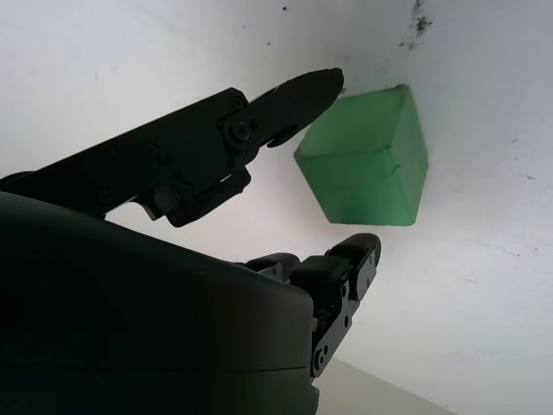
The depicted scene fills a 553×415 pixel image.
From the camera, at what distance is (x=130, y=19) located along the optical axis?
200 mm

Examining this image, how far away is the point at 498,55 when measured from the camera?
136mm

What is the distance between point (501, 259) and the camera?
9.01 inches

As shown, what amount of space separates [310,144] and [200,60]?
0.310 ft

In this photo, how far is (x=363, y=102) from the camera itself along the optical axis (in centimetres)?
16.8

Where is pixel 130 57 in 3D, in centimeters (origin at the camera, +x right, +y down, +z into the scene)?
(-10.3, -10.1, 22.6)

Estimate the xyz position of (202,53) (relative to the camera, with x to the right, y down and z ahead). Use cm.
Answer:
(-4.8, -9.1, 19.8)

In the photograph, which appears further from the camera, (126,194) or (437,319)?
(437,319)

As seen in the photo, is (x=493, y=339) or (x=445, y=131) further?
(x=493, y=339)

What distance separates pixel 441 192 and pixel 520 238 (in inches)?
2.27

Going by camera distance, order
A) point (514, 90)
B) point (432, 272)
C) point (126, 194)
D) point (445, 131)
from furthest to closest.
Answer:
point (432, 272), point (445, 131), point (514, 90), point (126, 194)

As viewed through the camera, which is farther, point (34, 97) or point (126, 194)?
point (34, 97)

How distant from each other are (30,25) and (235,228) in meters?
0.235

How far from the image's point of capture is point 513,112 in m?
0.151

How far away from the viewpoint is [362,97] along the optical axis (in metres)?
0.172

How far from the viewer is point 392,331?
1.331ft

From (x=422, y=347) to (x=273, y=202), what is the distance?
0.891 ft

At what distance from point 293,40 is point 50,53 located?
0.683 ft

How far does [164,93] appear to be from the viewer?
24.1cm

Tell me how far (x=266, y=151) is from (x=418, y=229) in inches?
4.79

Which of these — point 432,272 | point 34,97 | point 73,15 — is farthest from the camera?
point 34,97

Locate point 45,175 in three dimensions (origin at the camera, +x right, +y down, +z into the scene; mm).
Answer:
(-46, -6, 65)

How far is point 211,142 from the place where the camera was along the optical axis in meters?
0.090
